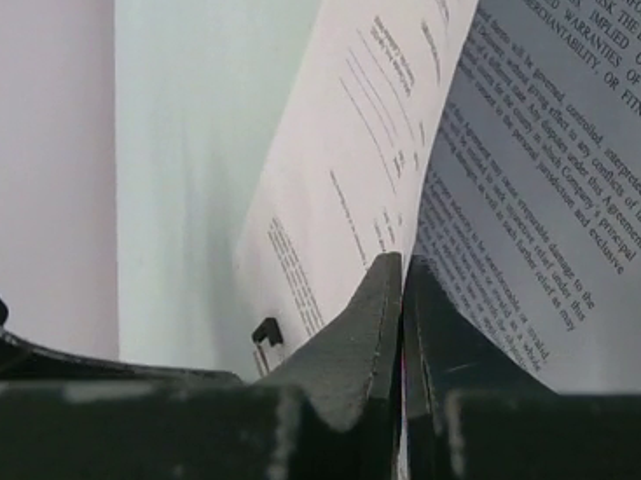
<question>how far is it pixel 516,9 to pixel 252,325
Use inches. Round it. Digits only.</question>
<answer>10</answer>
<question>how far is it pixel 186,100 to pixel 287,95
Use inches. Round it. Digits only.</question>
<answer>8</answer>
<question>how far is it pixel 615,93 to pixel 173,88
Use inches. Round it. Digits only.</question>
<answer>17</answer>
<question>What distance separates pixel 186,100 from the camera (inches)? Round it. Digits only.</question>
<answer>20</answer>
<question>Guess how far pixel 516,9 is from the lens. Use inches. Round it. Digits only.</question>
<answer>8</answer>
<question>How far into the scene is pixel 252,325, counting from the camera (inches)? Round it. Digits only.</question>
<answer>15</answer>
